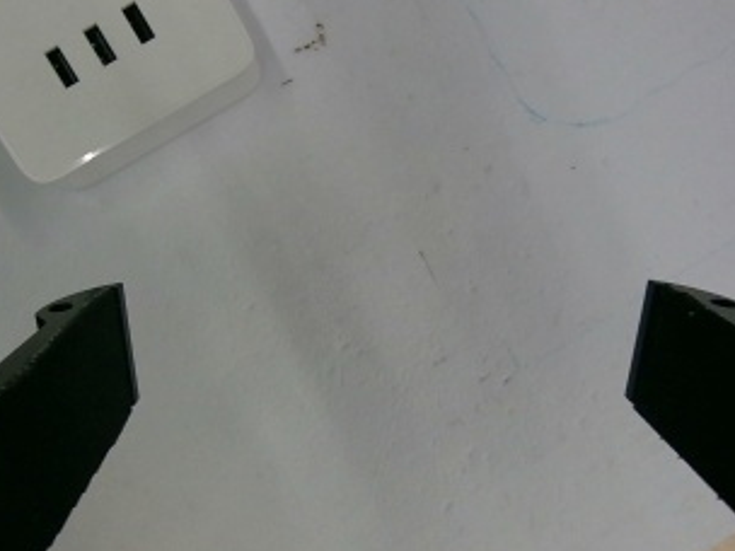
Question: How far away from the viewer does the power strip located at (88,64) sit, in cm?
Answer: 15.8 centimeters

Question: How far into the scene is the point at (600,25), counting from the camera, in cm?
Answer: 21.2 centimeters

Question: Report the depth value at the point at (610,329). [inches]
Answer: 9.0 inches

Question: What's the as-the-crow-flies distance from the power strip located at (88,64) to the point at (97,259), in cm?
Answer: 7.1 centimeters

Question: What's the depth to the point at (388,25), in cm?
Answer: 19.9 centimeters

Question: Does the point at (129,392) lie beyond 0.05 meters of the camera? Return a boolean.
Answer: true

